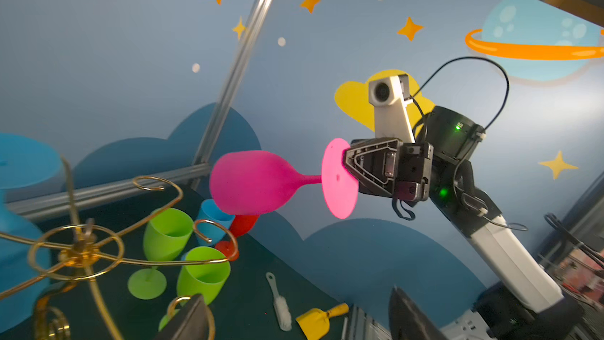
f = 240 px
Measured against the claw, the green goblet at column 166, row 243 lies left.
For the fingertips to be even with the green goblet at column 166, row 243, the arm must advance 285 millimeters.
